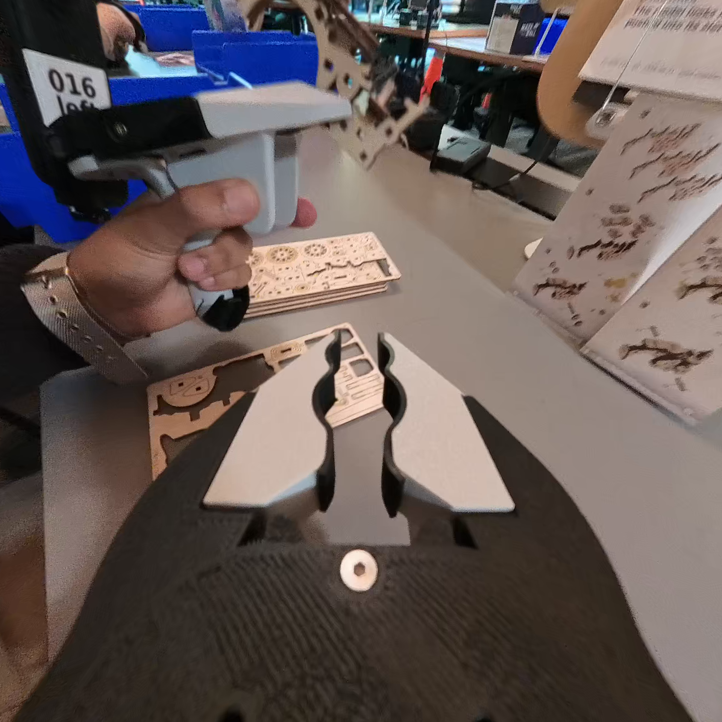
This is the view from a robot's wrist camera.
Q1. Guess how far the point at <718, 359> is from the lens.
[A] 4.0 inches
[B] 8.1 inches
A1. [B]

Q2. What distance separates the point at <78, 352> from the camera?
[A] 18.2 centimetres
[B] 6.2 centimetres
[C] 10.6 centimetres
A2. [A]

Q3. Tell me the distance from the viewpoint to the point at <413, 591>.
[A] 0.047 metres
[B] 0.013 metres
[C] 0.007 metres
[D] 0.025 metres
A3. [A]

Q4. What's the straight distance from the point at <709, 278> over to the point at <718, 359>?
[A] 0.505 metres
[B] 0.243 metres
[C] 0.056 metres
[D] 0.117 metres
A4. [C]

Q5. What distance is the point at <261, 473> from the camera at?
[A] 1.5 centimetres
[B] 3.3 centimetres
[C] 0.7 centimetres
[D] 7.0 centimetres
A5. [D]

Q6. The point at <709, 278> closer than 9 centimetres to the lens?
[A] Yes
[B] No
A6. [B]

